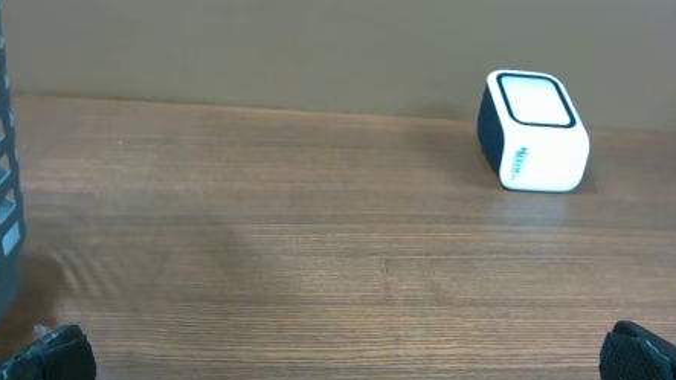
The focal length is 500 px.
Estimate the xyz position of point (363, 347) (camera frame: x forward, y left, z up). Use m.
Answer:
(0.316, -0.017, -0.099)

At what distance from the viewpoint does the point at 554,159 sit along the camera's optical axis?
0.479 meters

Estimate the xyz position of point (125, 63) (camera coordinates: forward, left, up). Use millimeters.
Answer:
(585, 250, 149)

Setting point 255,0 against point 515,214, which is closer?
point 515,214

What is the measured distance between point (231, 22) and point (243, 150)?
6.18 inches

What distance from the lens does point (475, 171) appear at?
0.521 m

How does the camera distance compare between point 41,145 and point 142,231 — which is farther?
point 41,145

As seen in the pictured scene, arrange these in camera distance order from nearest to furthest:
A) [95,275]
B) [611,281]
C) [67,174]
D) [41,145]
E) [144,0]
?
[95,275] → [611,281] → [67,174] → [41,145] → [144,0]

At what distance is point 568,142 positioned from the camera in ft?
1.544

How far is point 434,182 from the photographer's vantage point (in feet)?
1.628

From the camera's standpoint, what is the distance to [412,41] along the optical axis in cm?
58.3

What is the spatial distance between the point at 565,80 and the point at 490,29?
4.97 inches

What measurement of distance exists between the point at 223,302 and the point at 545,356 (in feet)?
0.708

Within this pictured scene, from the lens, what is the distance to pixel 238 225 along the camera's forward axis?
1.355 ft

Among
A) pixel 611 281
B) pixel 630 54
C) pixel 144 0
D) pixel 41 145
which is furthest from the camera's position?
pixel 630 54

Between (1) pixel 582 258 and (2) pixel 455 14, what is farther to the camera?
(2) pixel 455 14

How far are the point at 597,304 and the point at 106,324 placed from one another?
0.343 m

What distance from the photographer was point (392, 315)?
0.341m

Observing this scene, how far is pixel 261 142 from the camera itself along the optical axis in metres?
0.539

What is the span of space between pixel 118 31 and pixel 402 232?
0.400 meters

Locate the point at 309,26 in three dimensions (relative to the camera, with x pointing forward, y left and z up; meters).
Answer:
(0.569, 0.033, 0.189)

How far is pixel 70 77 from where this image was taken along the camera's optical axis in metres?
0.590

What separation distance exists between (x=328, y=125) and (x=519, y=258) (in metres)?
0.276
